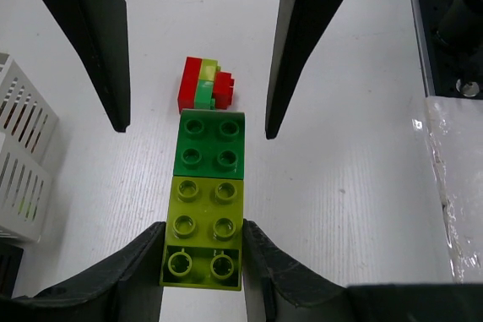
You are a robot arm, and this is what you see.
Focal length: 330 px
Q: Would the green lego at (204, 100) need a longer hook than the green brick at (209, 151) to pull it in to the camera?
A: yes
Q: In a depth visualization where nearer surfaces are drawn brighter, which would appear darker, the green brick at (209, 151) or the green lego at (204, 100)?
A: the green lego
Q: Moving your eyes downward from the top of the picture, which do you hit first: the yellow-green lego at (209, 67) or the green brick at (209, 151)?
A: the yellow-green lego
